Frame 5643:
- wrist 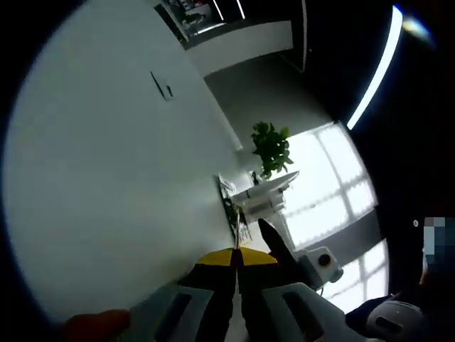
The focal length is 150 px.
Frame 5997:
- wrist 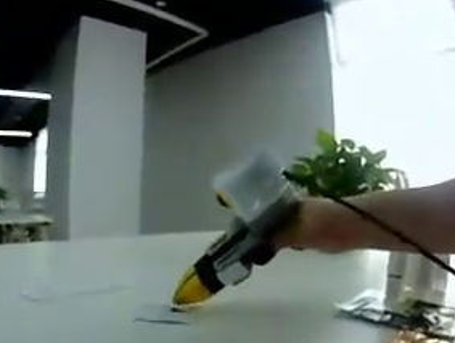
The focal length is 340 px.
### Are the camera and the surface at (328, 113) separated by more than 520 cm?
Nope.

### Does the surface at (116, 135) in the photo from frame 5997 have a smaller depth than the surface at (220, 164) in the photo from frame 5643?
Nope.

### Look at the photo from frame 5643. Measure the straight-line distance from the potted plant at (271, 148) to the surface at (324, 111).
Roughly 226 cm.

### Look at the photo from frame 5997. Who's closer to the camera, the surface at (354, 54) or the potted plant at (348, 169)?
The potted plant at (348, 169).

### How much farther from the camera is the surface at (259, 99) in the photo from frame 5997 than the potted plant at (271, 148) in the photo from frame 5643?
212 cm.

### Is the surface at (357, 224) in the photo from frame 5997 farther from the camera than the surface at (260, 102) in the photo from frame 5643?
Nope.

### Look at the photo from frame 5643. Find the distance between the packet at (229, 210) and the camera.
Roughly 30 cm.

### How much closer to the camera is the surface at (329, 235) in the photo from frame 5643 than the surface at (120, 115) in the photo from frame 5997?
95 cm.

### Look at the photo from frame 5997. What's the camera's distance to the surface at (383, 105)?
Roughly 236 cm.

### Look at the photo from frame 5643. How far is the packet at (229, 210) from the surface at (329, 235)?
Roughly 237 cm.

